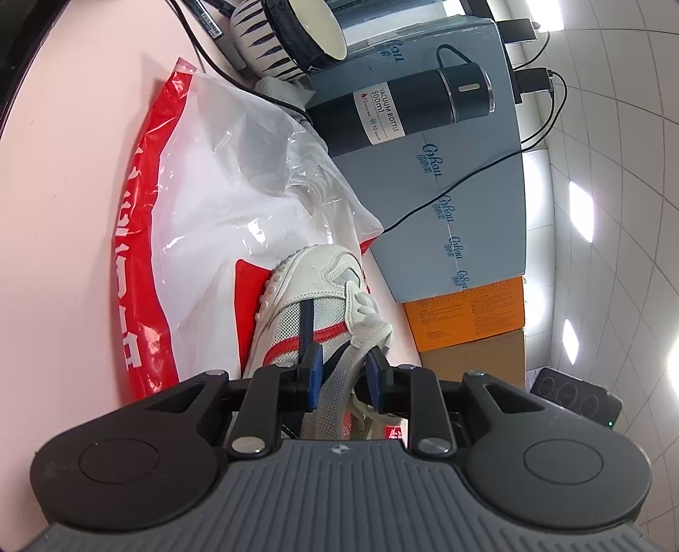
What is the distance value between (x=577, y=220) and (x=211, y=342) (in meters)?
4.34

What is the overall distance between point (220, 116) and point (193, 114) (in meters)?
0.02

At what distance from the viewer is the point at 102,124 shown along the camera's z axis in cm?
10.9

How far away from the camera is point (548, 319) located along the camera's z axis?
4.76 m

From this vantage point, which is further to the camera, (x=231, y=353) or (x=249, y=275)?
(x=249, y=275)

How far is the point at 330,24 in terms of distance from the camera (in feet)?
0.90

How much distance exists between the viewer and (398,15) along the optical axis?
0.41 metres

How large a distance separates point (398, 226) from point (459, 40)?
306mm

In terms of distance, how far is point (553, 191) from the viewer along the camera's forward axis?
3675 millimetres

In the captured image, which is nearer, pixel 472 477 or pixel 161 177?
pixel 472 477

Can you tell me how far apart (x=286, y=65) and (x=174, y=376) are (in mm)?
278

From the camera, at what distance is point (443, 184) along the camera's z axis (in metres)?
0.44

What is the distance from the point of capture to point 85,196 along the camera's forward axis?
101mm

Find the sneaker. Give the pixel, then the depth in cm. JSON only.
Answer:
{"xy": [314, 289], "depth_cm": 20.2}

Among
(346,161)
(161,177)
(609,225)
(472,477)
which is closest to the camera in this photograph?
(472,477)

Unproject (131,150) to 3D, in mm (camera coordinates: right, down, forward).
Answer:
(-107, -65, 128)

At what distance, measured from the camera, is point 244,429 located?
0.213ft

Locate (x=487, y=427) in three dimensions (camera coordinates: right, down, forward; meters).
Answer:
(0.035, 0.035, 0.063)
